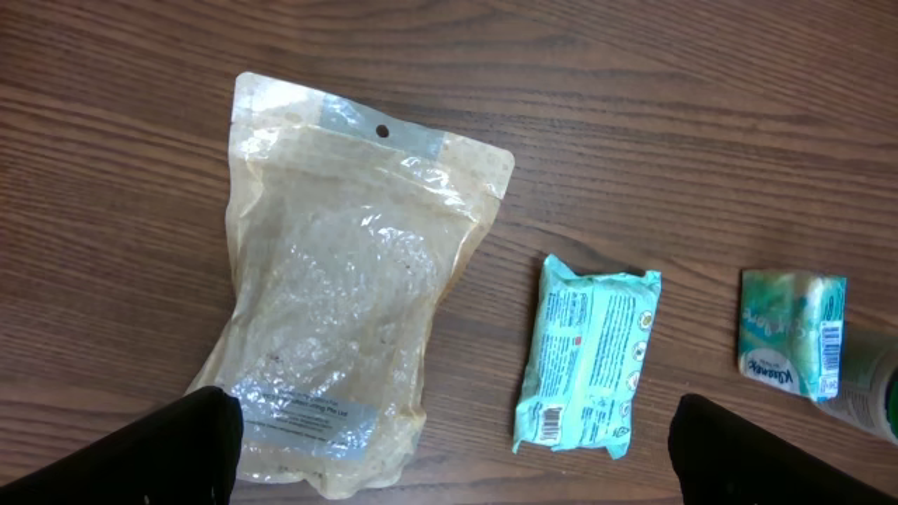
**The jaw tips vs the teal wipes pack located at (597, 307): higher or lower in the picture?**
Lower

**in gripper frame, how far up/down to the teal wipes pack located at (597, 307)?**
0.078 m down

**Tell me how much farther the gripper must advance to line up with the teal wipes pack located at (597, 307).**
0.162 m

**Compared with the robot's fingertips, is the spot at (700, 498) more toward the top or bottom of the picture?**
Bottom

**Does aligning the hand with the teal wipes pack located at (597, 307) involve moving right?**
Yes

